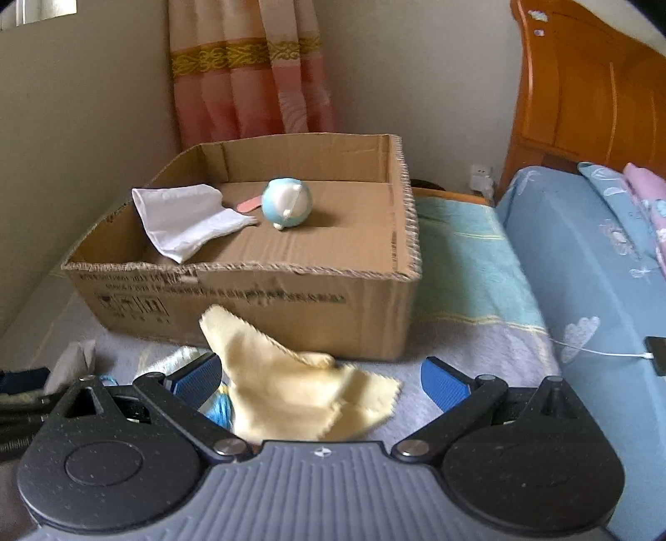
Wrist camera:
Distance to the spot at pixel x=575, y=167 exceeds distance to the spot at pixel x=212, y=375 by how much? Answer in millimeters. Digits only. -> 582
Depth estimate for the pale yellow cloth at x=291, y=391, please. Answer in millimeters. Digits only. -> 165
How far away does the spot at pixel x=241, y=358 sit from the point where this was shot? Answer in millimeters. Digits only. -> 164
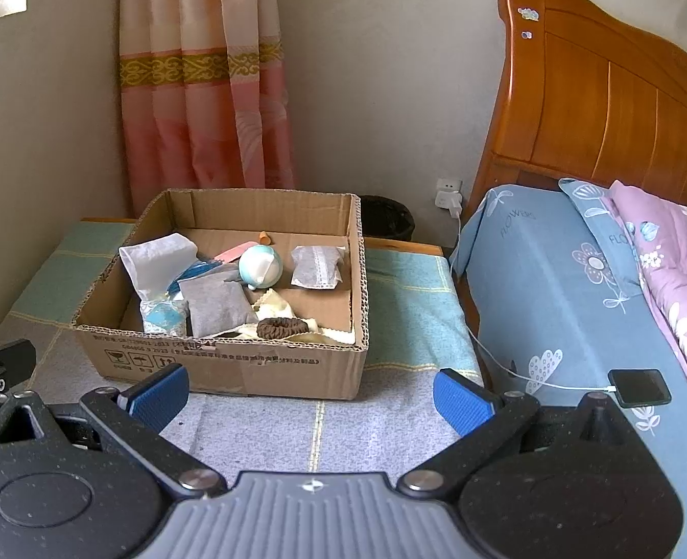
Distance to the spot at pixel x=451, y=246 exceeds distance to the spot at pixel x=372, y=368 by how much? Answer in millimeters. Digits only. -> 1013
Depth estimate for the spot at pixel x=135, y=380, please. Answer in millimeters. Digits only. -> 313
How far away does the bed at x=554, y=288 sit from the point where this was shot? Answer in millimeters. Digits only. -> 701
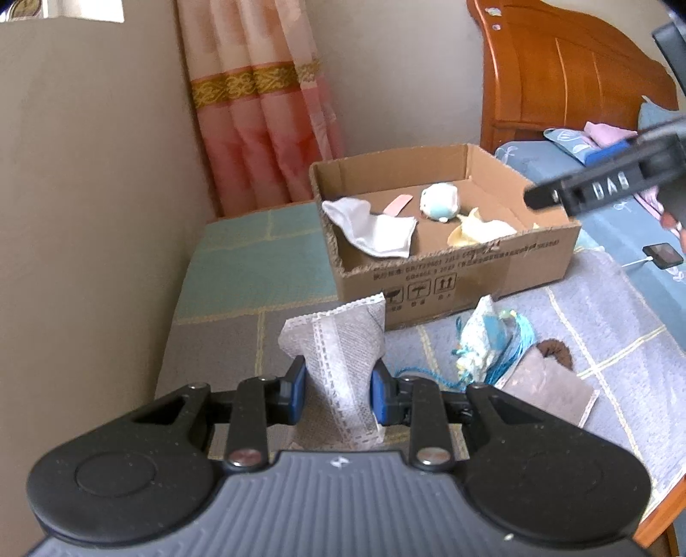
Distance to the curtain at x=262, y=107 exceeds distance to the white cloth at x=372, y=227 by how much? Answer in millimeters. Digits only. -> 228
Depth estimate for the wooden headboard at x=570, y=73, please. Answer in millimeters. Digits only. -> 798
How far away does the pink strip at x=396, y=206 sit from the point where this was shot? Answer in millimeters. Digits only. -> 416
